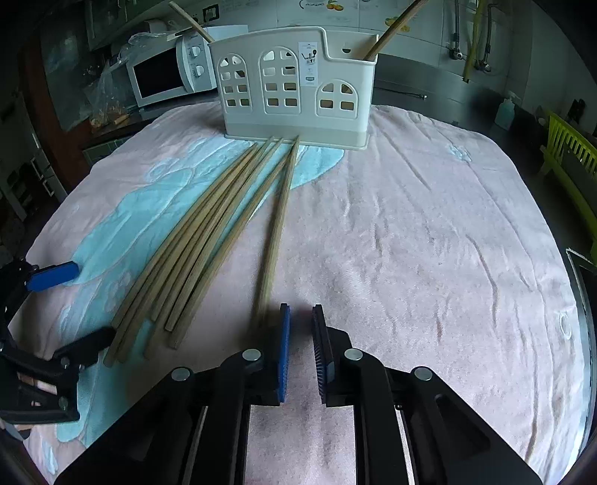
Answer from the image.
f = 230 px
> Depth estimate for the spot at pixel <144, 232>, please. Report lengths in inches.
7.0
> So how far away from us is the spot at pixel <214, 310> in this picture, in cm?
13.3
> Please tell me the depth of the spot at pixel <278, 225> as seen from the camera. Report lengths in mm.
169
